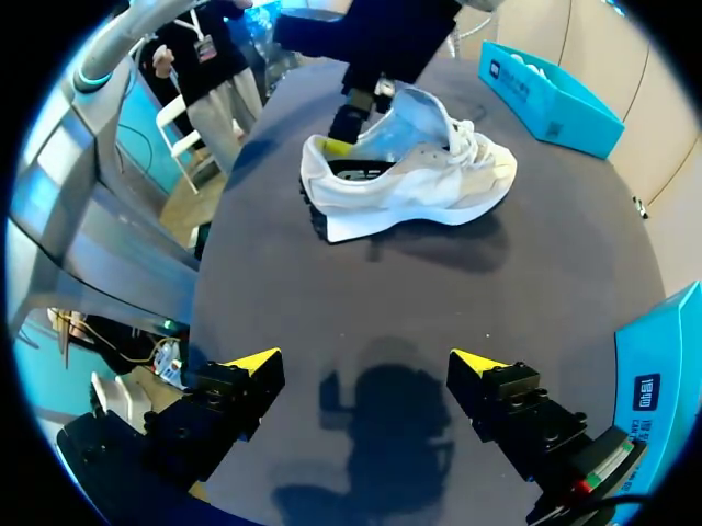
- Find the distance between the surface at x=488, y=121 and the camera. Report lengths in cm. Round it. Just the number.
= 36
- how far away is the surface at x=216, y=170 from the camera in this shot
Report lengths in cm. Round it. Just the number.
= 159
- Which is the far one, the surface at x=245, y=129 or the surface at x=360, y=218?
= surface at x=245, y=129
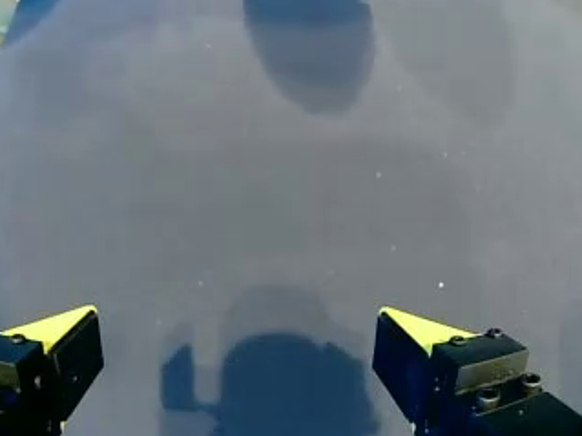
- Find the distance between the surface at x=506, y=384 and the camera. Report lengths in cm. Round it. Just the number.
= 7
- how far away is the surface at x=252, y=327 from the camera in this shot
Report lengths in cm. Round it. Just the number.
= 24
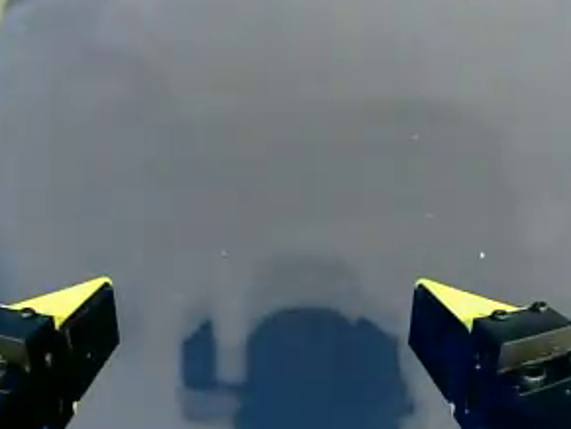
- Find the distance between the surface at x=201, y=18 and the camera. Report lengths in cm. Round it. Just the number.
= 29
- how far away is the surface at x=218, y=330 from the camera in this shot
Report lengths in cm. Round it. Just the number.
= 24
